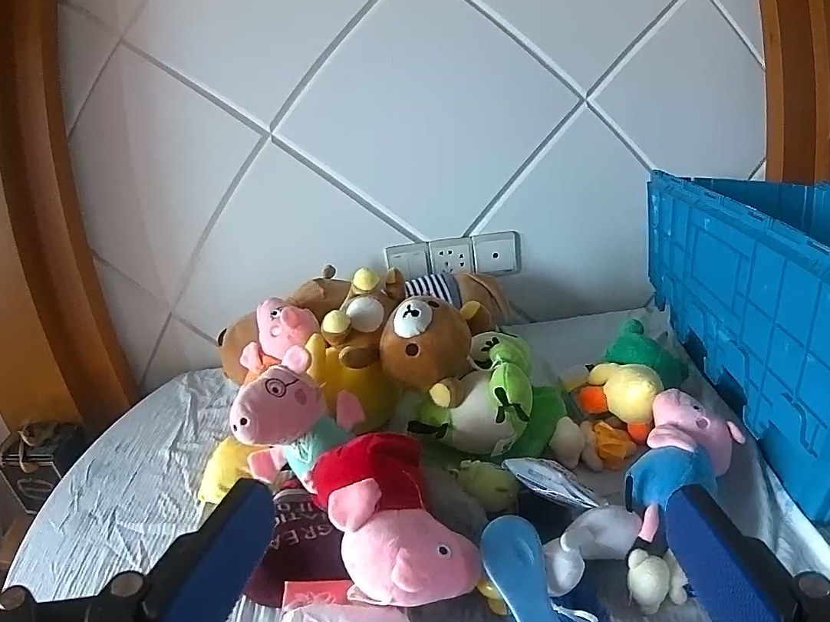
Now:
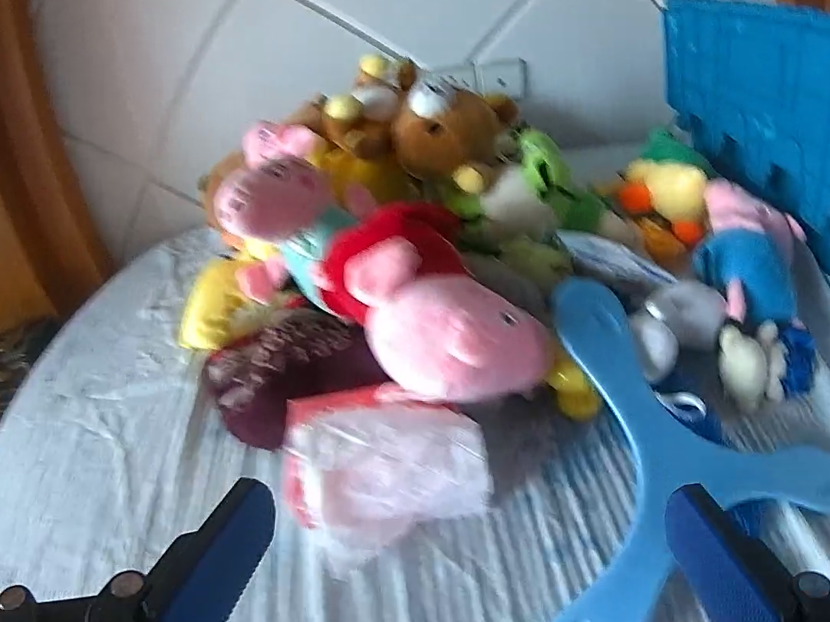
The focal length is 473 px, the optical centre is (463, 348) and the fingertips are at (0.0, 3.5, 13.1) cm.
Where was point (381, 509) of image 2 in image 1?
out of view
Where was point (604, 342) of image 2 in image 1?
[517, 569]
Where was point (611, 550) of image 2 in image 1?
out of view
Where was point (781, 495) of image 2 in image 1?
out of view
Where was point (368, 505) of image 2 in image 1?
out of view
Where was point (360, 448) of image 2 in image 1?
out of view
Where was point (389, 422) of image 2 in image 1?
[349, 619]
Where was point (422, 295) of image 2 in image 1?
[378, 532]
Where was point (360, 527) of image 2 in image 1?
out of view
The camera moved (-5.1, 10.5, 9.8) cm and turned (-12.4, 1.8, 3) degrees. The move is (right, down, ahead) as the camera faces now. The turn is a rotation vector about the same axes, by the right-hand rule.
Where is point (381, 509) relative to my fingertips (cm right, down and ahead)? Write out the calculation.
Match in image 1: out of view, so can't triangulate
Depth ~ 26.3 cm
Right of the camera ~ -4.8 cm
Down from the camera ~ 9.4 cm
From the fingertips = (right, down, depth) - fingertips = (-4.8, 9.4, 26.3) - (0.0, 3.5, 13.1) = (-4.8, 5.9, 13.2) cm
Is that point where the fingertips would close? no
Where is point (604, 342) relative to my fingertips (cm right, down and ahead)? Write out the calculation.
Match in image 1: (517, 569)
Lens distortion: too large to triangulate
Depth ~ 30.0 cm
Right of the camera ~ 9.2 cm
Down from the camera ~ -0.4 cm
From the fingertips = (right, down, depth) - fingertips = (9.2, -0.4, 30.0) - (0.0, 3.5, 13.1) = (9.2, -3.9, 16.9) cm
Is that point where the fingertips would close? no
